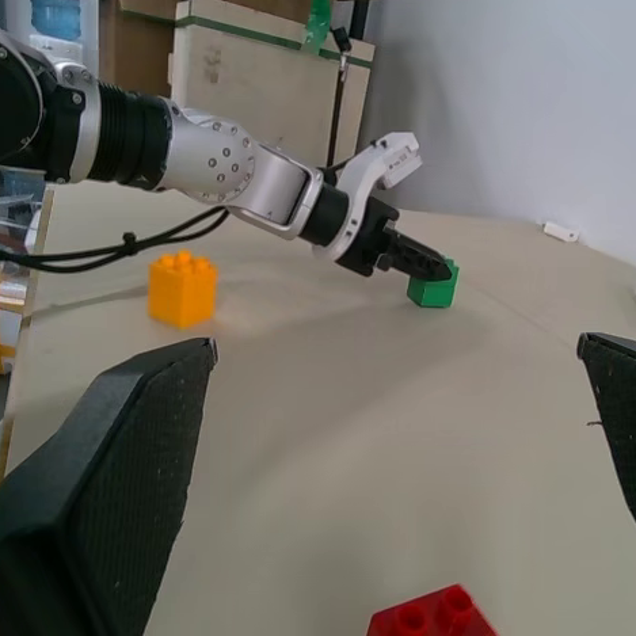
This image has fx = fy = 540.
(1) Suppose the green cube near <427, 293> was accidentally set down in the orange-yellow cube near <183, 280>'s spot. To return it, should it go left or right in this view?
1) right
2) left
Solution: 1) right
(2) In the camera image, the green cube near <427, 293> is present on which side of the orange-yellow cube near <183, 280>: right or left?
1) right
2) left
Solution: 1) right
